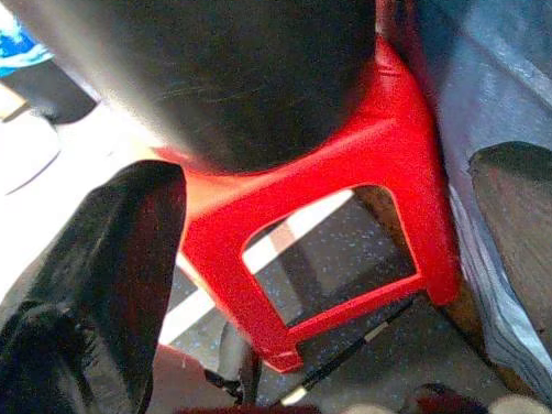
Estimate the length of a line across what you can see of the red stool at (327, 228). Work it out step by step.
Real size ≈ 28.3 cm
Edges: (217, 305), (438, 153)
Size in pixels = √((438 − 217)² + (305 − 153)²) = 268 px
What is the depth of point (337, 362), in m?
0.661
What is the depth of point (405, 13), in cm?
34.4
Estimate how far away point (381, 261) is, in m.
0.710
